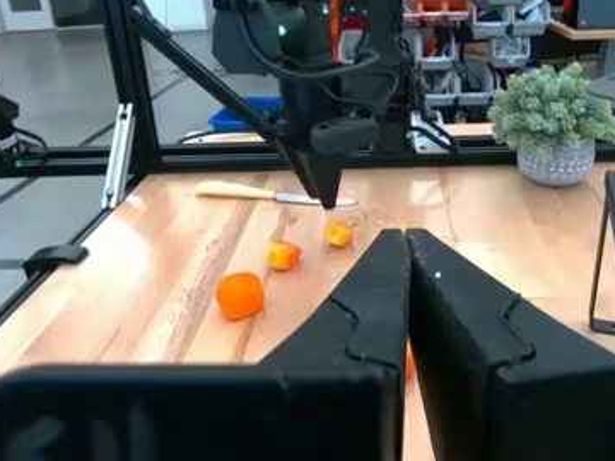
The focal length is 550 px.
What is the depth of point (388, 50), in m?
0.723
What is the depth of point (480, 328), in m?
0.066
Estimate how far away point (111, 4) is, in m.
0.715
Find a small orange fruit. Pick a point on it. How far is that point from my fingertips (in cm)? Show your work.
Where the fingertips would meet: pixel (401, 249), depth ≈ 10.9 cm
Small orange fruit: pixel (240, 292), depth ≈ 48.3 cm
Ahead = object depth − fingertip depth = 48.3 − 10.9 = 37.4 cm
Right of the fingertips ≈ -10.5 cm
Down from the fingertips ≈ 10.2 cm
Distance = √(ahead² + right² + down²) = √(37.4² + (-10.5)² + 10.2²) = 40.2 cm
